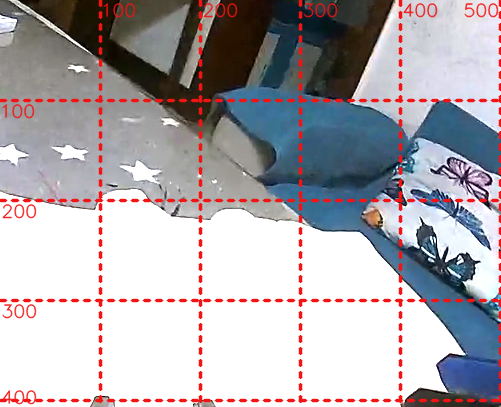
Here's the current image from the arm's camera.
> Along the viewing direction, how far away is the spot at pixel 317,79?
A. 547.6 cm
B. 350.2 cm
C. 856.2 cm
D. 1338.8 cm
B. 350.2 cm
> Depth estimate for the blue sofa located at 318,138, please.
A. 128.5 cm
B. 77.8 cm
A. 128.5 cm
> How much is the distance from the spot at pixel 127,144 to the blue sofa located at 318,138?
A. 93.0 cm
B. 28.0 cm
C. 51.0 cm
A. 93.0 cm
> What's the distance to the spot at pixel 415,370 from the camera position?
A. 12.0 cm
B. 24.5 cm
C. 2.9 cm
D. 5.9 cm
B. 24.5 cm
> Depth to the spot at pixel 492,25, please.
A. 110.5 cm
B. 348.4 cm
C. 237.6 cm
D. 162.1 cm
D. 162.1 cm
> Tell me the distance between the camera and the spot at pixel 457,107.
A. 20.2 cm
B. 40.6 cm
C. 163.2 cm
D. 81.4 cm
C. 163.2 cm
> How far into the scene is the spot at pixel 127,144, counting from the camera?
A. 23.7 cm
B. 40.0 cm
B. 40.0 cm
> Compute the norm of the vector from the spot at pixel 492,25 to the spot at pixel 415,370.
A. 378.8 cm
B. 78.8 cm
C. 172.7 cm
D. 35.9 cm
C. 172.7 cm
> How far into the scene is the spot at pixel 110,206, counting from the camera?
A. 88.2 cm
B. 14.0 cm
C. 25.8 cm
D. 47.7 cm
C. 25.8 cm
